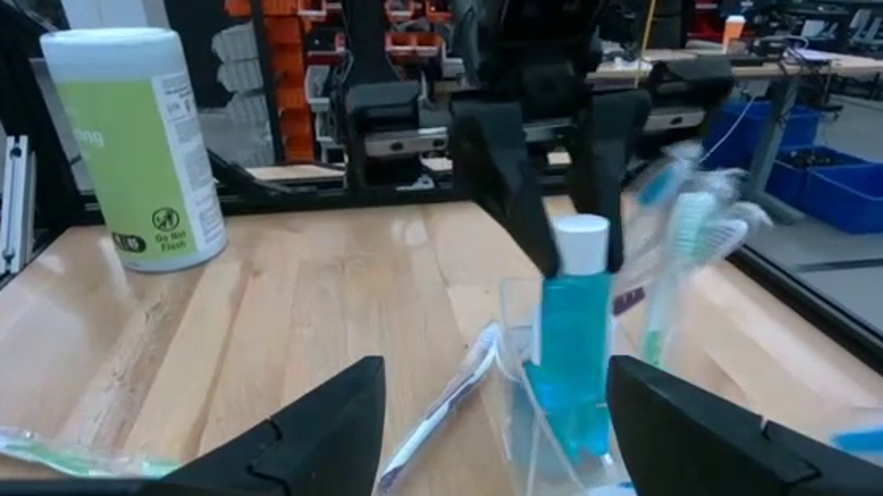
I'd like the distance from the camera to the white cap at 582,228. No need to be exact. ~8 in.
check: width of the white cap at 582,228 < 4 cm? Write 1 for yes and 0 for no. 1
